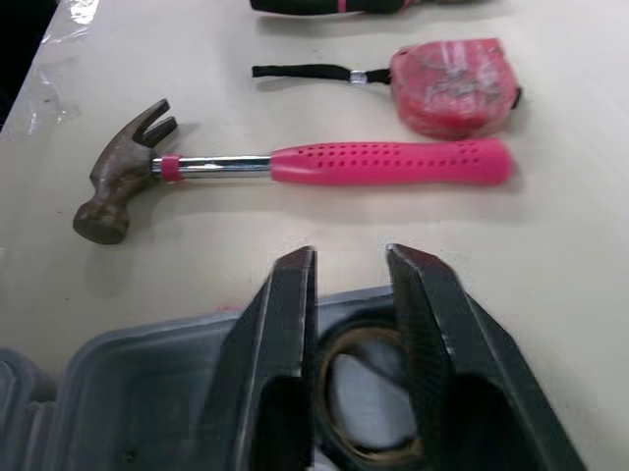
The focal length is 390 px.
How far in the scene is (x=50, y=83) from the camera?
0.749 ft

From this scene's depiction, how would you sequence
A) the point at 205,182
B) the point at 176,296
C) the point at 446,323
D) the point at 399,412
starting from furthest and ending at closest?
the point at 205,182
the point at 176,296
the point at 399,412
the point at 446,323

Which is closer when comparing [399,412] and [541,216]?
[399,412]

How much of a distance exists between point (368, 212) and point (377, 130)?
47 millimetres

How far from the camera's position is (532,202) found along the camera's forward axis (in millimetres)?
151

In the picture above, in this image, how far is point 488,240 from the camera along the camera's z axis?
143 mm

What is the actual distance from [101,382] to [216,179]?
0.091m

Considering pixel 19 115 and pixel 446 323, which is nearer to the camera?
pixel 446 323

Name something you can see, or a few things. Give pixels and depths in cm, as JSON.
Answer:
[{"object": "glossy brownish tape roll", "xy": [367, 451], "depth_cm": 10.1}, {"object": "hammer", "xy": [294, 167], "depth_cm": 15.4}, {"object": "scuffed pink plastic tape measure", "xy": [453, 86], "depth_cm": 17.1}]

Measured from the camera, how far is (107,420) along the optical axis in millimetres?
112

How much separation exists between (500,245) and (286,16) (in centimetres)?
19.2

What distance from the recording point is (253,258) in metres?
0.147

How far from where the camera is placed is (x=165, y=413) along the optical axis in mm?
115

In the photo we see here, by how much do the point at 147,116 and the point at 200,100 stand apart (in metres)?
0.031

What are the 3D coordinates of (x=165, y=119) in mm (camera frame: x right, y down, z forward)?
(-77, -61, 196)

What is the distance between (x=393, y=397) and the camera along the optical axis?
0.353 ft

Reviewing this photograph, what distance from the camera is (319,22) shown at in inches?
9.14

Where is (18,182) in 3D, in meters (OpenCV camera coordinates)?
(-0.143, -0.026, 0.182)
